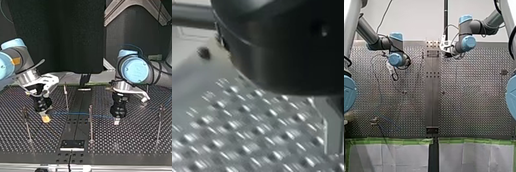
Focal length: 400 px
Question: Estimate how far from the lens the surface at (295, 137) is. Report lengths in m. A rough figure will do.
Answer: 0.24 meters

Question: How much distance lies between the surface at (223, 108) and the surface at (183, 90), point to point? Report lengths in m. A rough figure will do.
Answer: 0.04 meters

Question: Find the distance between the surface at (183, 90) and the camera. Report lengths in m. A rough figure will do.
Answer: 0.31 meters

Question: Which object lies further away from the lens, the surface at (196, 15) or the surface at (179, 93)?
Answer: The surface at (196, 15)

